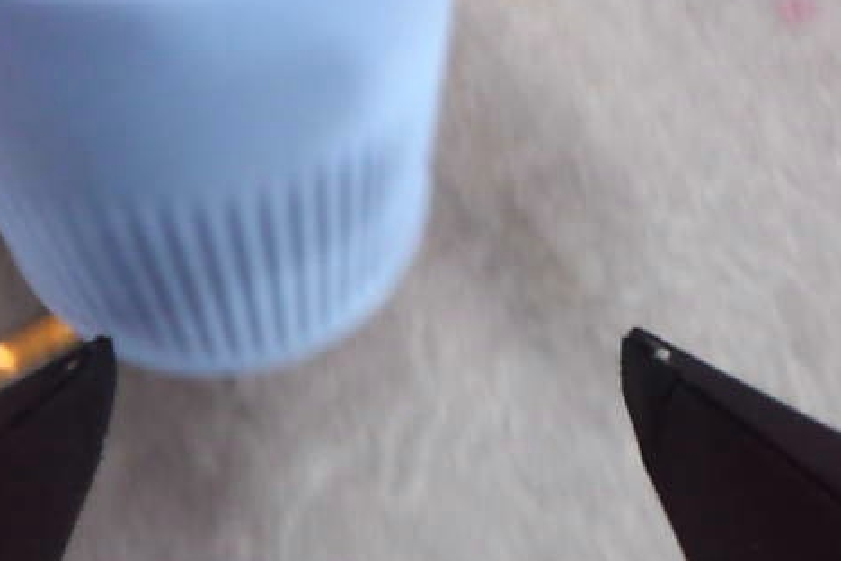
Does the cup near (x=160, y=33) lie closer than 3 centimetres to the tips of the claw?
Nope
